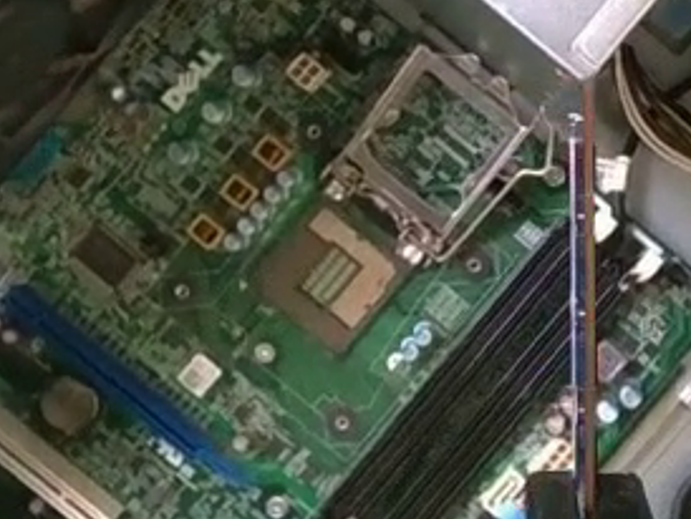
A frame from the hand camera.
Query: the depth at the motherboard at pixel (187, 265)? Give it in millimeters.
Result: 376 millimeters
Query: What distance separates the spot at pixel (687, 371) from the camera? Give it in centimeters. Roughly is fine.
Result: 36 centimeters
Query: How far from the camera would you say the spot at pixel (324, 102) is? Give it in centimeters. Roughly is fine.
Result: 36 centimeters
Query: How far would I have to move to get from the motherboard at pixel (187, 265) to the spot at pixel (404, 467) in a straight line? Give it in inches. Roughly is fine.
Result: 4 inches
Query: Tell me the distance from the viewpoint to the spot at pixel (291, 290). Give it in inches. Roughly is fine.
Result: 14 inches
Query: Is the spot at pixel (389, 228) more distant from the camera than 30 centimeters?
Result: Yep
